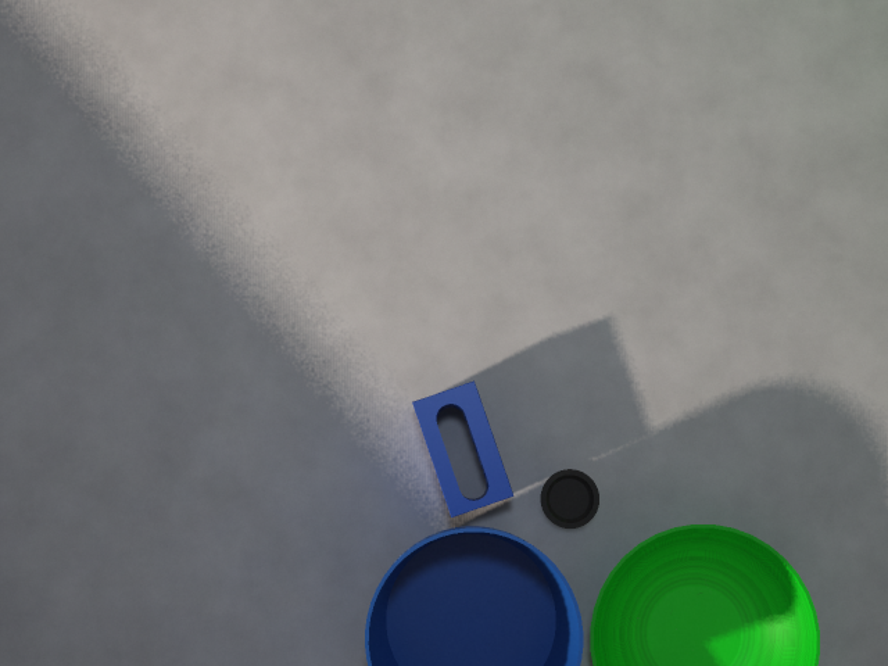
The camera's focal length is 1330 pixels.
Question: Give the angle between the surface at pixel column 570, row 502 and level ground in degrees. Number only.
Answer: 0

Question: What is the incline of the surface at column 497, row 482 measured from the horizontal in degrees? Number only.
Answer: 0

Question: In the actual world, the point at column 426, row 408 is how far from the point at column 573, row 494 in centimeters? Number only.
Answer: 15.6

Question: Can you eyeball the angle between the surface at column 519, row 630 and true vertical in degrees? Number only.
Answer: 90

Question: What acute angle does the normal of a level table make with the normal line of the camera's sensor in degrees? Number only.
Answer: 6

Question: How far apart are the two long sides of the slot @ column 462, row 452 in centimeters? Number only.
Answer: 2.4

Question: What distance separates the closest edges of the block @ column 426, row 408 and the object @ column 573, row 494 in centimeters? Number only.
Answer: 2.5

